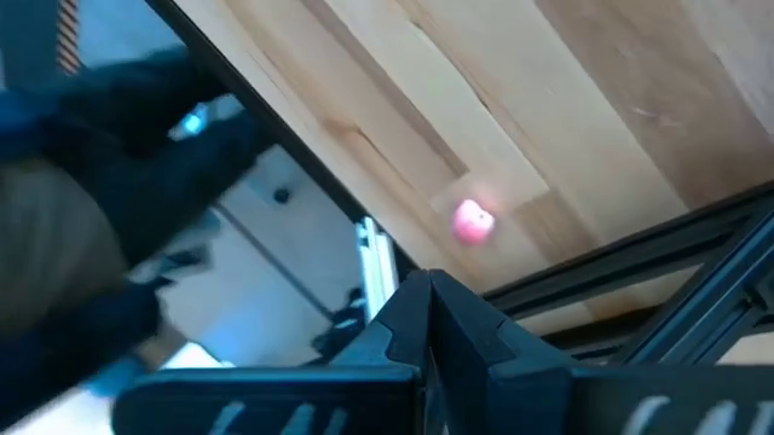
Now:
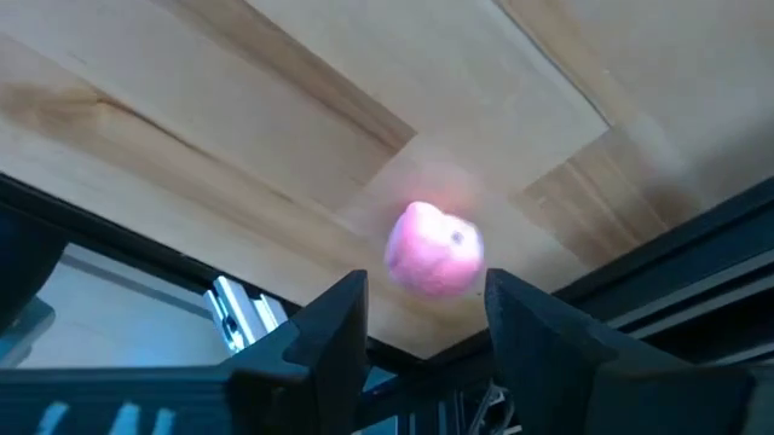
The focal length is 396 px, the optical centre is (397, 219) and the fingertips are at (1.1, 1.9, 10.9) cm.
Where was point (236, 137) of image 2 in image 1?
[399, 155]
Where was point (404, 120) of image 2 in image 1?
[466, 163]
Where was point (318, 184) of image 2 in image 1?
[425, 182]
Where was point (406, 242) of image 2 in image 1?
[456, 215]
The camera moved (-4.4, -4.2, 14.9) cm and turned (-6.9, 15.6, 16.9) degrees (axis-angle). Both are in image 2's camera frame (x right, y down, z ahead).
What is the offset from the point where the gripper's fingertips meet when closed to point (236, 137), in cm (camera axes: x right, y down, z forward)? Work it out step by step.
Same point in image 1: (399, 155)
Lens distortion: small
With the camera's turn undone = (399, 155) rotated by (6.9, -15.6, -16.9) degrees = (261, 120)
Parallax in x = 261 − 236 = 25 px
Pixels from centre = 261 − 397 = -136 px
Depth = (focal length × move right − pixels from centre × move ahead) / parallax = (396 × (-4.4) − (-136) × 14.9) / 25 = (-1742.4 − (-2026.4)) / 25 = 284 / 25 = 11.4 cm
Right of the camera = (x − centre x) × depth / focal length = (236 − 397) × 11.4 / 396 = -4.6 cm
Down from the camera = (y − centre y) × depth / focal length = (137 − 219) × 11.4 / 396 = -2.4 cm
From the fingertips = (right, down, depth) − fingertips = (-4.6, -2.4, 11.4) − (1.1, 1.9, 10.9) = (-5.7, -4.3, 0.5) cm
Between the fingers? no
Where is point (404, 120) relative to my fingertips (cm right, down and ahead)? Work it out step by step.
Same point in image 1: (466, 163)
Lens distortion: small
With the camera's turn undone = (466, 163) rotated by (6.9, -15.6, -16.9) degrees = (332, 112)
Parallax in x = 332 − 404 = -72 px
Pixels from centre = 332 − 397 = -65 px
Depth = (focal length × move right − pixels from centre × move ahead) / parallax = (396 × (-4.4) − (-65) × 14.9) / (-72) = (-1742.4 − (-968.5)) / (-72) = -773.9 / (-72) = 10.7 cm
Right of the camera = (x − centre x) × depth / focal length = (404 − 397) × 10.7 / 396 = 0.2 cm
Down from the camera = (y − centre y) × depth / focal length = (120 − 219) × 10.7 / 396 = -2.7 cm
From the fingertips = (right, down, depth) − fingertips = (0.2, -2.7, 10.7) − (1.1, 1.9, 10.9) = (-0.9, -4.6, -0.2) cm
Between the fingers? no
